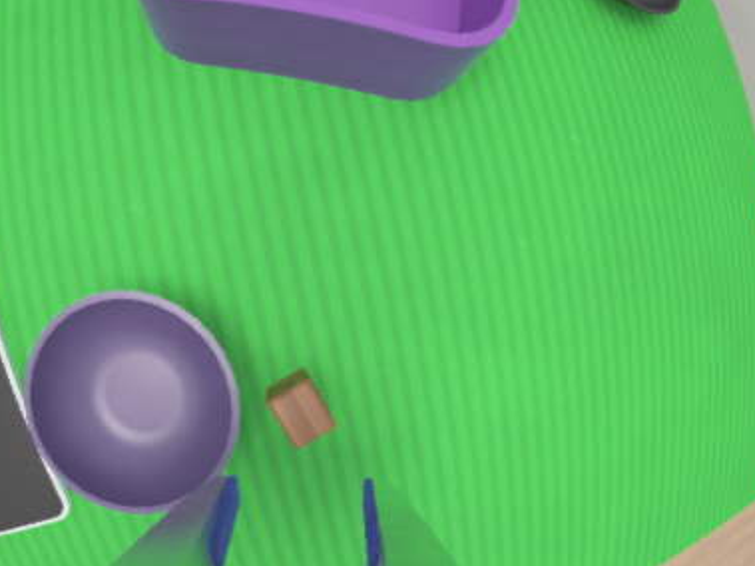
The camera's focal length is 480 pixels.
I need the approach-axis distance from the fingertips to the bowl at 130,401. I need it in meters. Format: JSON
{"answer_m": 0.051}
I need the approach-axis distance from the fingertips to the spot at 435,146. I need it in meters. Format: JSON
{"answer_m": 0.100}
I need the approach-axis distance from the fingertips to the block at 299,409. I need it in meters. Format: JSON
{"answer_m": 0.038}
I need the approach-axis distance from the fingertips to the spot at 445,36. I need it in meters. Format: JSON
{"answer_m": 0.048}
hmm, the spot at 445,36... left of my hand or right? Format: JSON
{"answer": "right"}
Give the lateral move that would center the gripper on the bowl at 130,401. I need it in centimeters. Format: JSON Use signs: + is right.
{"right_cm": -7.9}
